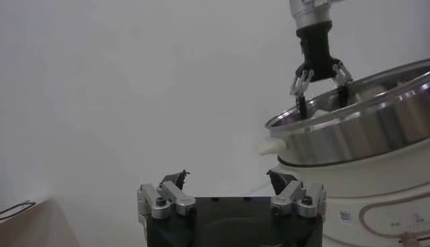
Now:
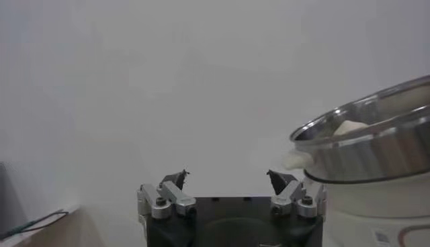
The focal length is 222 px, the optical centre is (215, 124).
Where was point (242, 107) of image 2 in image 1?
[221, 97]
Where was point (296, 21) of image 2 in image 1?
[276, 14]
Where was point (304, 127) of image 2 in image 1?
[280, 116]
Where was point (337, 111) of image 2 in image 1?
[311, 102]
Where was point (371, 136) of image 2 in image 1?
[339, 120]
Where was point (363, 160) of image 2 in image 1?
[331, 143]
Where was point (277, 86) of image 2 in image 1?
[256, 77]
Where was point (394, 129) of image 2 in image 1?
[359, 113]
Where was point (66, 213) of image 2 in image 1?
[32, 204]
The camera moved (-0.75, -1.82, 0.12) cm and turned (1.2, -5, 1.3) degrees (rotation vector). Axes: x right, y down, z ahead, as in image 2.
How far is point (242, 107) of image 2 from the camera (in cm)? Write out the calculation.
Same point in image 1: (221, 97)
Lens distortion: small
Corrected for the turn = (221, 97) rotated by (-1.2, 5, -1.3) degrees = (240, 101)
Parallax in y = 101 - 107 = -6 px, too small to triangulate
Depth by eye ~ 71.2 cm
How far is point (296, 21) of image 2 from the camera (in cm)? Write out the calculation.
Same point in image 1: (276, 14)
Lens distortion: small
Corrected for the turn = (276, 14) rotated by (-1.2, 5, -1.3) degrees = (294, 15)
Parallax in y = 15 - 21 = -6 px, too small to triangulate
Depth by eye ~ 69.2 cm
